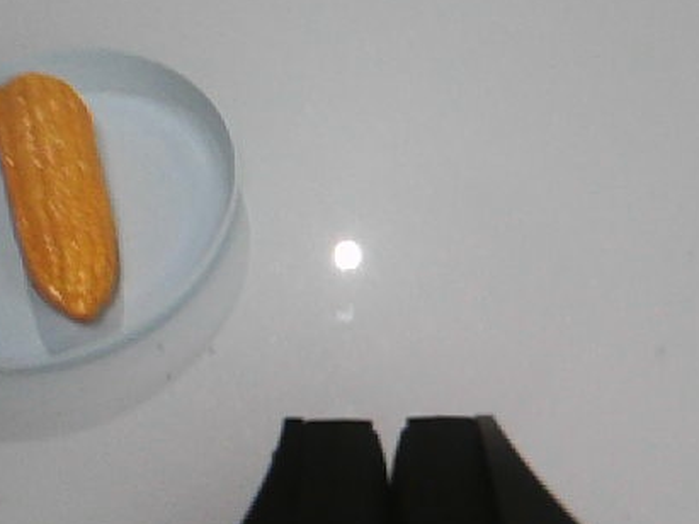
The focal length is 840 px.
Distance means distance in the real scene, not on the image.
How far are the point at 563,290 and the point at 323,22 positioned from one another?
8.58 inches

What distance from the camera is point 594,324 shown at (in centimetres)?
37.3

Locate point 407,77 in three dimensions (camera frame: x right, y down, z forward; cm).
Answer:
(3.2, -10.2, 46.2)

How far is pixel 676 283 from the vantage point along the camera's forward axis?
382 millimetres

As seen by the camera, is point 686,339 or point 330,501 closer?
point 330,501

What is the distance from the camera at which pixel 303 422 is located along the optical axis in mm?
109

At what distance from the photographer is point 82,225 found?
0.375 meters

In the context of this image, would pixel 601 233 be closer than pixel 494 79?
Yes

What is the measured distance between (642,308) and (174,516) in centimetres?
22.0

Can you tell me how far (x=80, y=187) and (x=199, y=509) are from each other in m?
0.154

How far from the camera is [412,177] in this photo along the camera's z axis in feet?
1.391

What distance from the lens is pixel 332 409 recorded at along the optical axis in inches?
14.12

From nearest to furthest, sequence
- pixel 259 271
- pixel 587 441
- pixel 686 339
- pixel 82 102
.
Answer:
pixel 587 441, pixel 686 339, pixel 259 271, pixel 82 102

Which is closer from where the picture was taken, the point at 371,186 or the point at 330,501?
the point at 330,501

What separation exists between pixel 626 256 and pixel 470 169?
89mm

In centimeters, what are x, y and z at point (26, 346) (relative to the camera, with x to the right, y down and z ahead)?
(-14.2, 3.7, 37.7)

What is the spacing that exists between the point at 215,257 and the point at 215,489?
11.2 centimetres

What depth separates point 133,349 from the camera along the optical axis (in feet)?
1.244

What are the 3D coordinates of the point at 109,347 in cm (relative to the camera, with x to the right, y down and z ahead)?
(-10.5, 3.8, 37.3)

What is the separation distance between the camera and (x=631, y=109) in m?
0.440

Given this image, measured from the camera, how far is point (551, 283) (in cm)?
38.5

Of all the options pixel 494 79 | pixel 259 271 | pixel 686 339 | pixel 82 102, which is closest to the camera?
pixel 686 339

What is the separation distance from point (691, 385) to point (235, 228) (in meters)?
0.221
